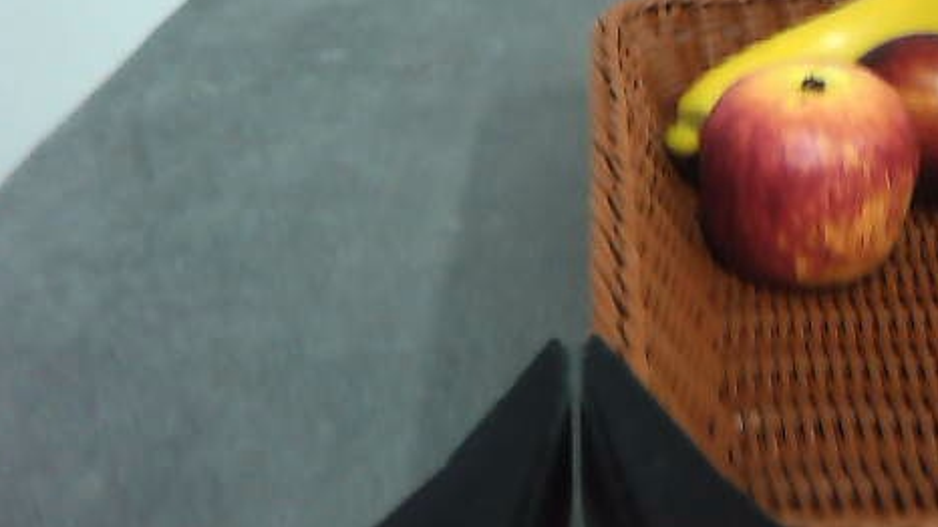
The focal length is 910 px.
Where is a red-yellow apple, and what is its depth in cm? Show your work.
Position in the image: (810, 153)
Edge pixels: (810, 63), (810, 284)
Size in pixels = 284 - 63 = 221 px
Physical size ~ 7.2 cm
Distance = focal length * physical size / size in pixels = 910 * 7.2 / 221 = 29.6 cm
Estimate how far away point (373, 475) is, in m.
0.27
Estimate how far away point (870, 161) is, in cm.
27.5
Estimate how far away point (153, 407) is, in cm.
30.0
